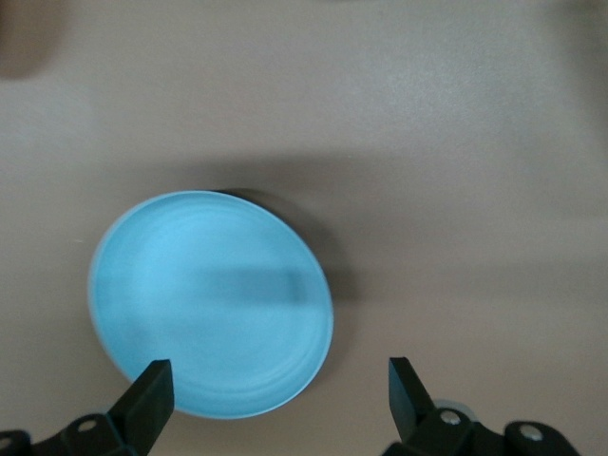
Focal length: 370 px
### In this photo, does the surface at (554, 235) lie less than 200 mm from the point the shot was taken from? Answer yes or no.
No

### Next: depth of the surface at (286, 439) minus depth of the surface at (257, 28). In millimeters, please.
90 mm.

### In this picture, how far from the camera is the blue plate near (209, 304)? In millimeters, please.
Approximately 317 mm.

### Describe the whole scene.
A round, light blue plate sits on a plain, greyish-beige surface, with soft shadows falling across it and the surface. Two black gripper fingers with visible screws reach in from the bottom edge, one of them overlapping the plate's lower edge.

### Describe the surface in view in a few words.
A plain, smooth greyish-beige surface

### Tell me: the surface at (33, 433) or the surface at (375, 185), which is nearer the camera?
The surface at (375, 185) sits closer.

